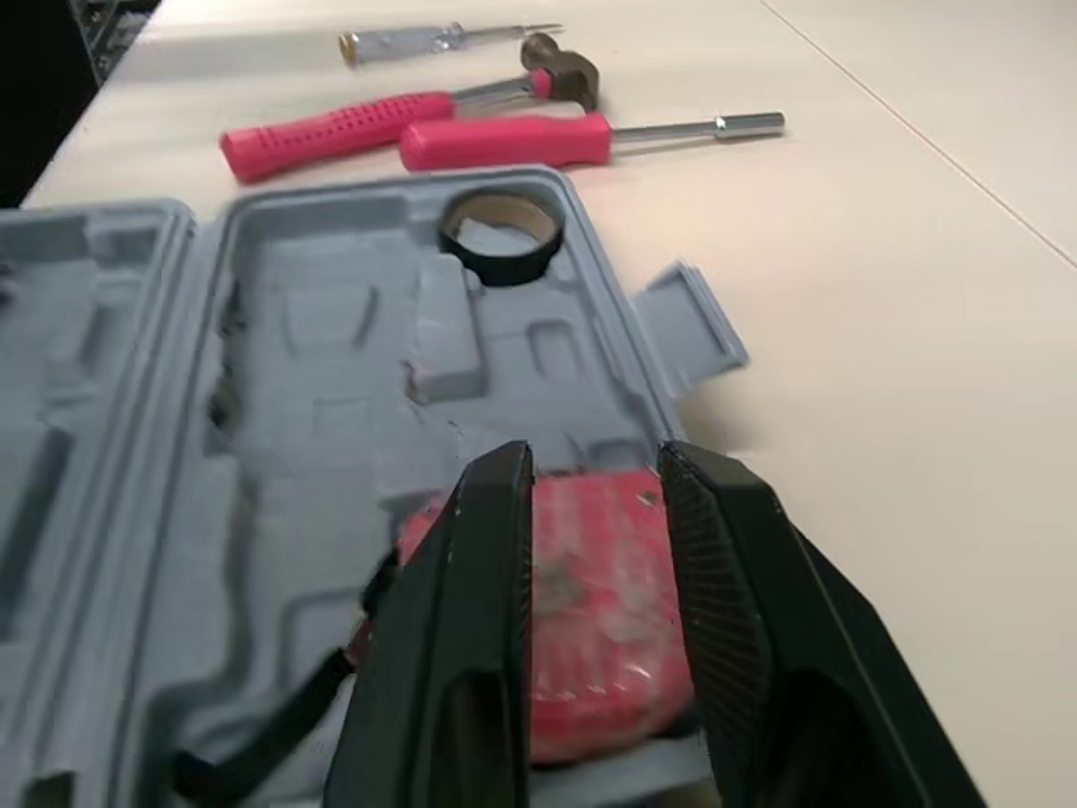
Operator: Check whether the width of the dark tape roll is under 0.03 m.
A: Yes
B: No
Robot: B: No
Operator: Range to the dark tape roll?
A: 0.136 m
B: 0.240 m
Robot: B: 0.240 m
